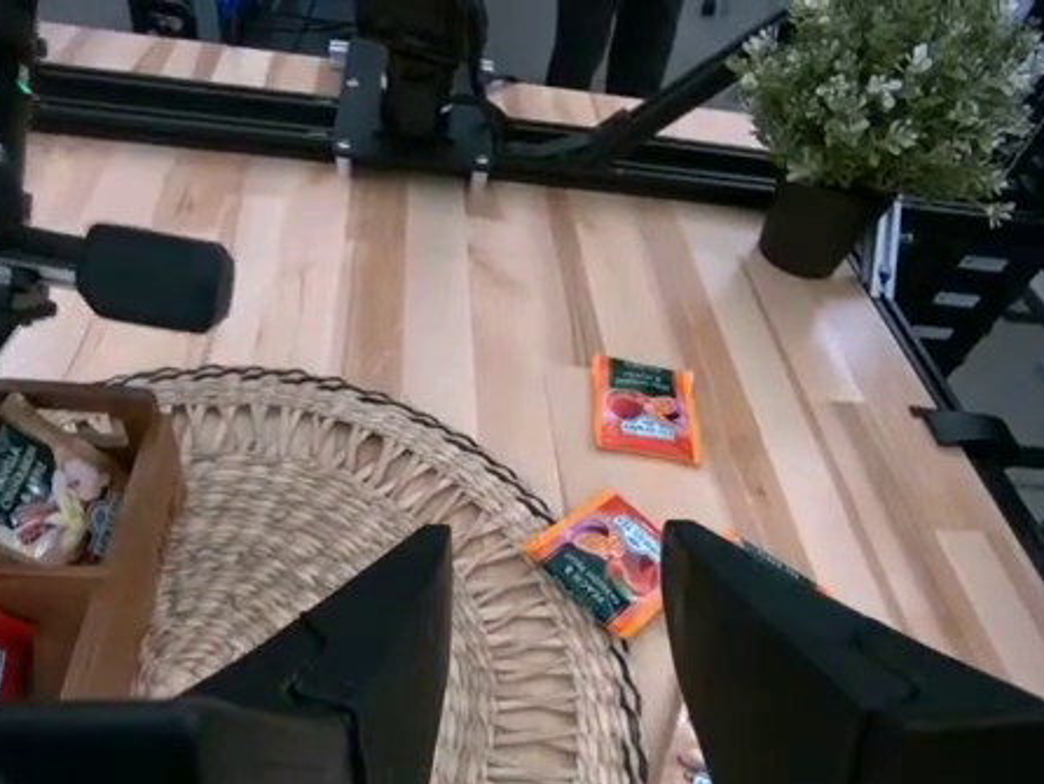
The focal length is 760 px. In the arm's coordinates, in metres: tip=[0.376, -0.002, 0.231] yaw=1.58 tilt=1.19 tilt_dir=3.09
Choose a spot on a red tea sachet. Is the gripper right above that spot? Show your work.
Red tea sachet: at (642, 394)
Where the gripper would land: below the image
Offset right in the image: about 0.111 m
Offset up in the image: about 0.295 m
Image right, in the arm's axes = (cos(yaw), sin(yaw)) = (cos(1.58), sin(1.58)) = (-0.009, 1.000)
Image up, in the arm's axes = (-sin(yaw), cos(yaw)) = (-1.000, -0.009)
Move = offset right * image right + offset up * image up = 0.111 * (-0.009, 1.000) + 0.295 * (-1.000, -0.009) = (-0.296, 0.108) m
New position = tip + move = (0.376, -0.002) + (-0.296, 0.108) = (0.080, 0.106) m
Distance to move = sqrt((-0.296)^2 + 0.108^2) = 0.315 m
Lined up (within 0.02 m)? 0.315 >= 0.02, so no
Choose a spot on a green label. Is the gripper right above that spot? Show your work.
Green label: at (574, 565)
Where the gripper would land: below the image
Offset right in the image: about 0.059 m
Offset up in the image: about 0.161 m
Image right, in the arm's axes = (cos(yaw), sin(yaw)) = (cos(1.58), sin(1.58)) = (-0.009, 1.000)
Image up, in the arm's axes = (-sin(yaw), cos(yaw)) = (-1.000, -0.009)
Move = offset right * image right + offset up * image up = 0.059 * (-0.009, 1.000) + 0.161 * (-1.000, -0.009) = (-0.162, 0.058) m
New position = tip + move = (0.376, -0.002) + (-0.162, 0.058) = (0.214, 0.056) m
Distance to move = sqrt((-0.162)^2 + 0.058^2) = 0.172 m
Lined up (within 0.02 m)? 0.172 >= 0.02, so no
